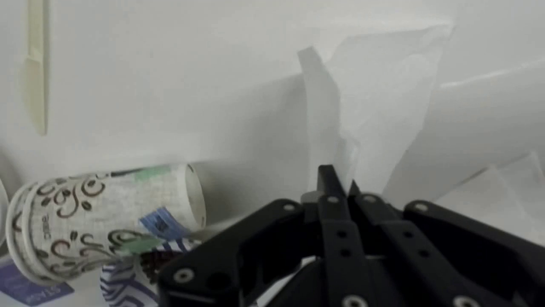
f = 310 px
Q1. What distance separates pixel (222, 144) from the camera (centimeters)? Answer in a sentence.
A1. From where the picture was taken, pixel (222, 144) is about 28 centimeters away.

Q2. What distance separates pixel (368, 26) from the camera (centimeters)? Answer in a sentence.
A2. From where the picture was taken, pixel (368, 26) is about 23 centimeters away.

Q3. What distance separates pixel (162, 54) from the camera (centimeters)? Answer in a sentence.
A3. From where the picture was taken, pixel (162, 54) is about 24 centimeters away.

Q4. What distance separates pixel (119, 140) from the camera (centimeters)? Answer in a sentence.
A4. From where the picture was taken, pixel (119, 140) is about 27 centimeters away.

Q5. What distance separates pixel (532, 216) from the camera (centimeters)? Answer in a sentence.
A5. From where the picture was taken, pixel (532, 216) is about 34 centimeters away.

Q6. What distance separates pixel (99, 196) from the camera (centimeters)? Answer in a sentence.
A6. From where the picture was taken, pixel (99, 196) is about 24 centimeters away.

